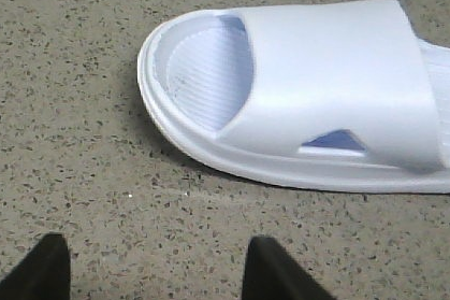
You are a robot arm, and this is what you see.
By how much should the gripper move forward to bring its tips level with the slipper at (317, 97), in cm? 11.8 cm forward.
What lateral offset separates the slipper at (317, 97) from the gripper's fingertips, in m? Around 0.069 m right.
